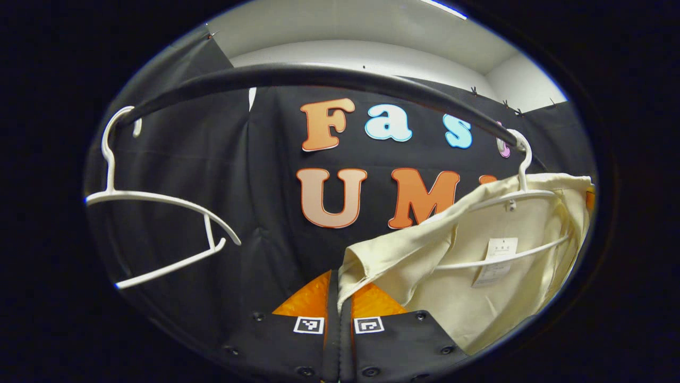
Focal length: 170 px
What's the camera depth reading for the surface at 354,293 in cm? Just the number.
10.1
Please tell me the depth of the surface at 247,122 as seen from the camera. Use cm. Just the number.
79.9
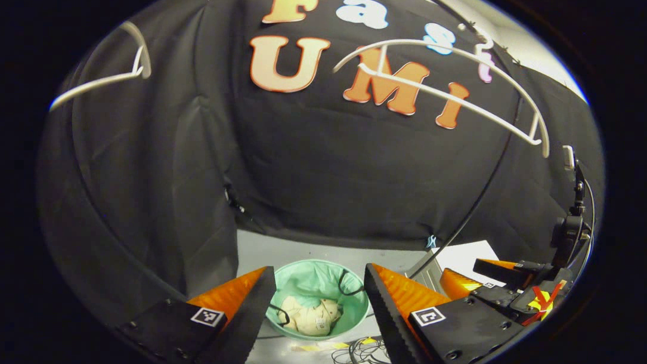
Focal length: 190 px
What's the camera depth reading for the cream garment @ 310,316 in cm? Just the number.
69.0
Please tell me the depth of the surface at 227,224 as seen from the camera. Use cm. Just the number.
105.2
